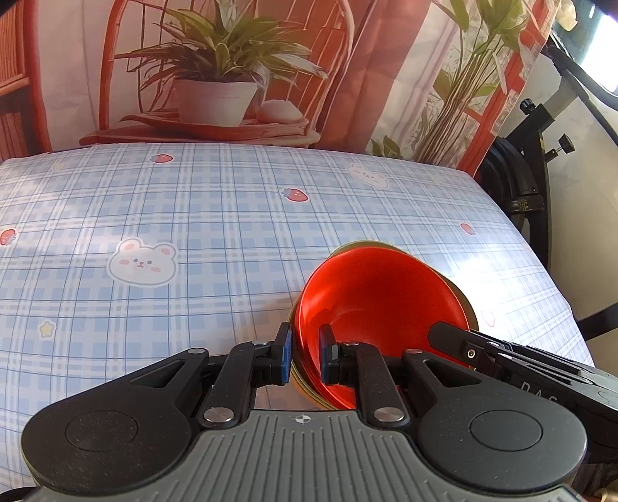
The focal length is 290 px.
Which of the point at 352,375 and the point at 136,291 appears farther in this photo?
the point at 136,291

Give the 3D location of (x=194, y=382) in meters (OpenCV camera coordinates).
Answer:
(-0.032, 0.037, 0.075)

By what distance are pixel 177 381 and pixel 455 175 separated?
0.591 m

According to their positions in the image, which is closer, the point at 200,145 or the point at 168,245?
the point at 168,245

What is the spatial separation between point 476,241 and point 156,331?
41.7 centimetres

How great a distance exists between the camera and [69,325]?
0.164 meters

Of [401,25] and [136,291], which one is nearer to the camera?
[136,291]

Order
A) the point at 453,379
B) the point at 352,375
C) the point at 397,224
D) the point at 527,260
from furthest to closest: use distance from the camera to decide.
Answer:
the point at 527,260, the point at 397,224, the point at 352,375, the point at 453,379

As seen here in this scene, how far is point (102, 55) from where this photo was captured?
0.269 m

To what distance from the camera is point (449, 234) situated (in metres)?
0.358

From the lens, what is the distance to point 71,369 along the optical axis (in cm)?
14.5

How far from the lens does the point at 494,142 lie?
0.677 meters

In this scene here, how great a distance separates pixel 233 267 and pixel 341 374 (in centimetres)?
16.4

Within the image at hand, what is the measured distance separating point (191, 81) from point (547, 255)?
910 mm

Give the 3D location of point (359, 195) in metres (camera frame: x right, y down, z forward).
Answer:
(0.072, -0.082, 0.359)

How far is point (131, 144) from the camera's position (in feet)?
1.093

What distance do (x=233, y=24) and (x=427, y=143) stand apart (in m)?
0.493

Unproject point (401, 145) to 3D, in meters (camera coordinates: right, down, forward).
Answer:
(0.224, -0.259, 0.586)

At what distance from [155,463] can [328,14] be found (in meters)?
0.515

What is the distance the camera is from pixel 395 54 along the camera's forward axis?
0.402 meters

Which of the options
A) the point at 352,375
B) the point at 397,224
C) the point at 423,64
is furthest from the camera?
the point at 423,64

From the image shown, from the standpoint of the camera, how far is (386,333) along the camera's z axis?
0.646ft

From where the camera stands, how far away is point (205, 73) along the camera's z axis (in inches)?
14.20
